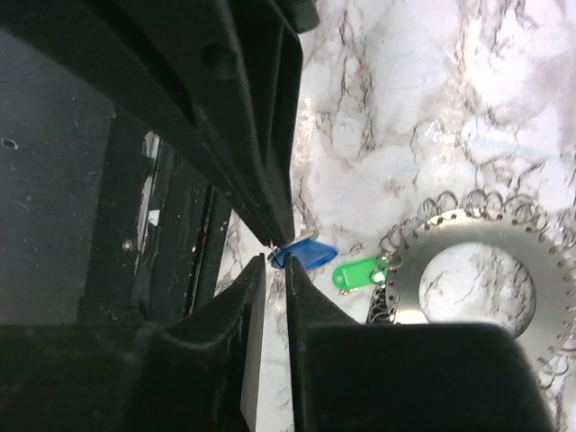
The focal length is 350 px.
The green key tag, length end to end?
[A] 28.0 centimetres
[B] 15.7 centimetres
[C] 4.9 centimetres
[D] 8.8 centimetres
C
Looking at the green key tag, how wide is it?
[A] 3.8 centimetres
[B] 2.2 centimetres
B
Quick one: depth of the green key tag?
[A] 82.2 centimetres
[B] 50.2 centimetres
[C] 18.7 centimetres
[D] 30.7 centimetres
D
